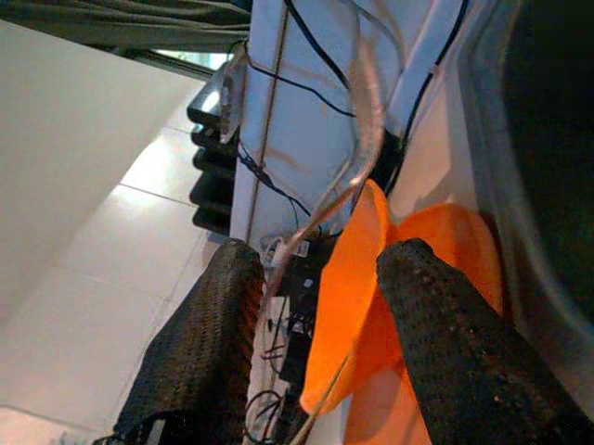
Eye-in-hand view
point x=33, y=403 depth estimate - 73.1 centimetres
d(point x=510, y=242, point x=33, y=403) - 90.2 centimetres
deeper of point x=288, y=416 and point x=230, y=243 - point x=288, y=416
point x=321, y=335 depth (from camera) - 38.1 centimetres
point x=510, y=242 depth (from camera) - 20.5 centimetres
distance camera to point x=354, y=116 - 52.6 centimetres
point x=325, y=364 ↔ point x=321, y=335 distance - 3.6 centimetres
measured depth of point x=325, y=364 - 34.9 centimetres
